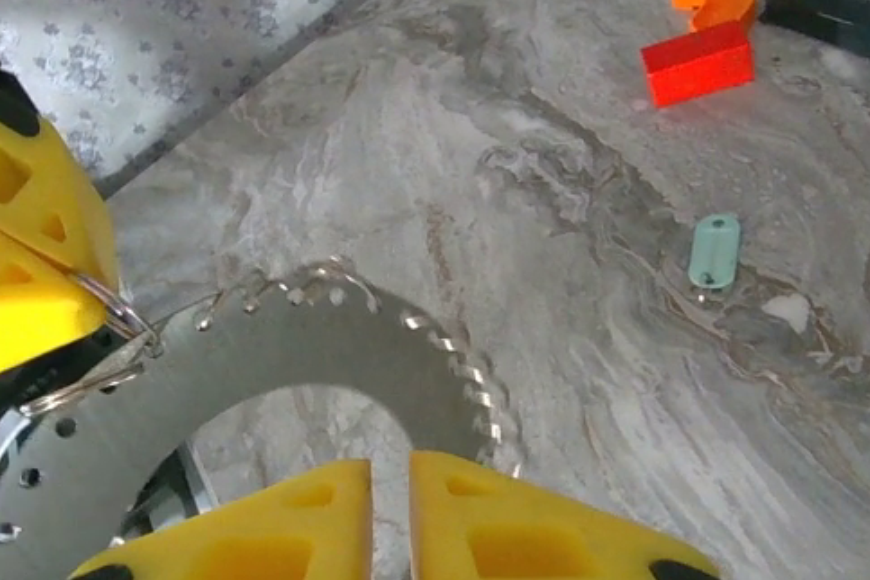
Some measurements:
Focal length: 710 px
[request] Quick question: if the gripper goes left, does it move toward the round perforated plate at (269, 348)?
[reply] yes
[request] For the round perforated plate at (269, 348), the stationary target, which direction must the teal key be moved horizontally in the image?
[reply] left
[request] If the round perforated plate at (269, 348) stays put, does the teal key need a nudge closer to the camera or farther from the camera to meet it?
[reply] closer
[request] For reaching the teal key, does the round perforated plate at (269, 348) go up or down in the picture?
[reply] up
